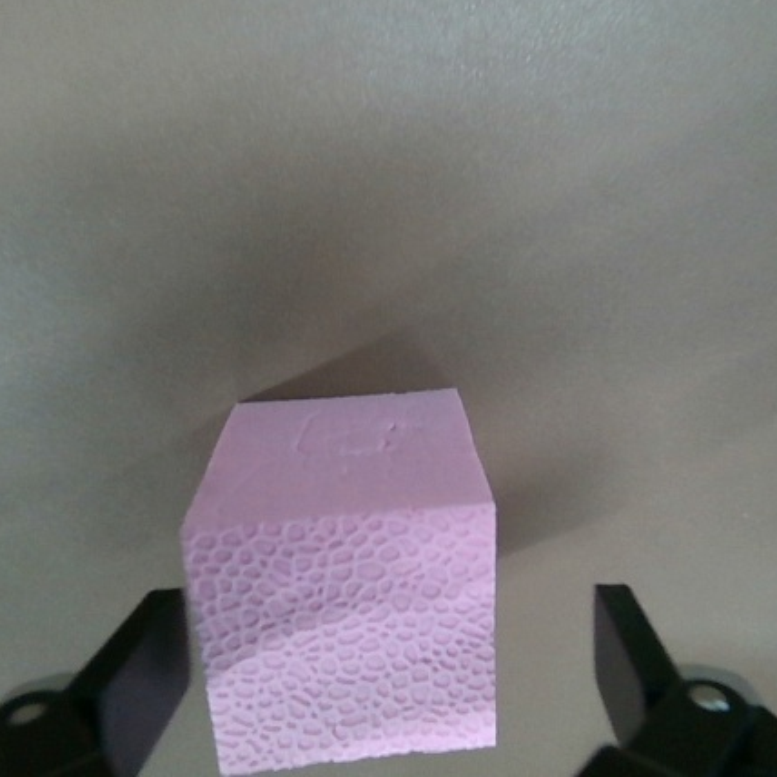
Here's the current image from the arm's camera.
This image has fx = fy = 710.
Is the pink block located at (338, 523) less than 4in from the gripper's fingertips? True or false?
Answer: true
